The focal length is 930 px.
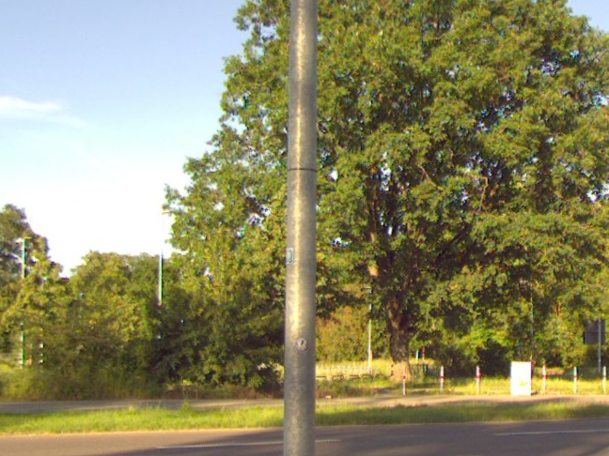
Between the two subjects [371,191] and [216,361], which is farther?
[371,191]

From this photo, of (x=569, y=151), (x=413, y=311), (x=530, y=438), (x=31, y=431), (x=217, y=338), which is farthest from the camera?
(x=413, y=311)

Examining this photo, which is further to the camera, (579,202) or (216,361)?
(579,202)

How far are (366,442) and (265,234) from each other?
17496mm

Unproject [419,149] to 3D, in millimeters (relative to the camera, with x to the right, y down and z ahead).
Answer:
(5323, -3435, 42859)

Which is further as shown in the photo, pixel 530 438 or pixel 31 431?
pixel 31 431

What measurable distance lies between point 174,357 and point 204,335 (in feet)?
3.87

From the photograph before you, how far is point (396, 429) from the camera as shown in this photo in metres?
15.4

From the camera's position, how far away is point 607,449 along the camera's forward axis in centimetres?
1212

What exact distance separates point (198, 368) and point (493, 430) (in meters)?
12.9

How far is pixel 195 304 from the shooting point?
26899 mm

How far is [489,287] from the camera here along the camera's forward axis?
48.0 meters

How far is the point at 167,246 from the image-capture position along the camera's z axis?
42056 millimetres

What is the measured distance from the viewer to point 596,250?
39.0 m

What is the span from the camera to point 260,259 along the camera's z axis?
27398 millimetres

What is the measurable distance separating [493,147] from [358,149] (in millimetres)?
5620

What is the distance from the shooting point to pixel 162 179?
149 feet

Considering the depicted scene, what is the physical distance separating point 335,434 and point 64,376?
12923mm

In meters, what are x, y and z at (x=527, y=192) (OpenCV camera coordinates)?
(9.72, -1.48, 39.86)

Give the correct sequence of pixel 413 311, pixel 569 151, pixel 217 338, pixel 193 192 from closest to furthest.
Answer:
pixel 217 338, pixel 569 151, pixel 193 192, pixel 413 311

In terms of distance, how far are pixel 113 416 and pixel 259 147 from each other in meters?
26.2

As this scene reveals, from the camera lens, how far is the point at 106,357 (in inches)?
1063

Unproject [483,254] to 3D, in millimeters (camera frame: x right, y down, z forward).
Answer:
(8675, 1203, 44268)
